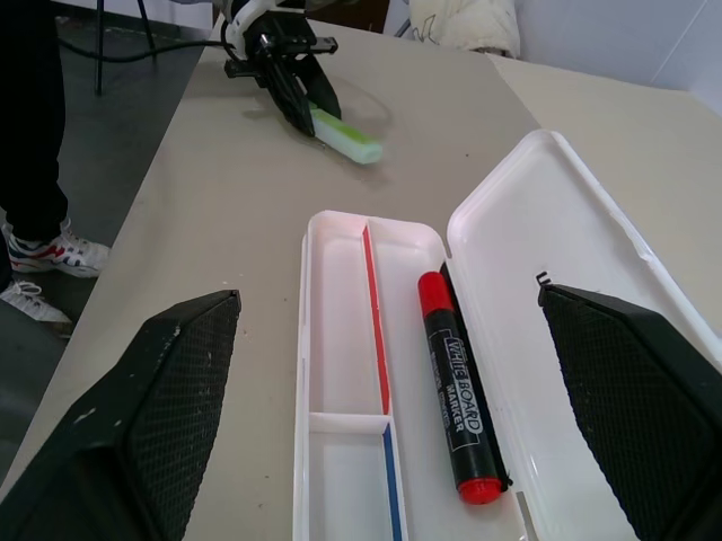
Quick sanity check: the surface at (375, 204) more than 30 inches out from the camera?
Nope.
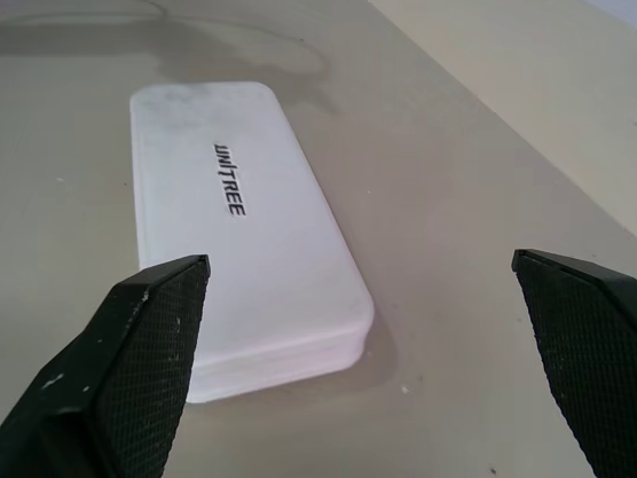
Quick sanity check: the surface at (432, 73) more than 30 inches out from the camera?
Nope.
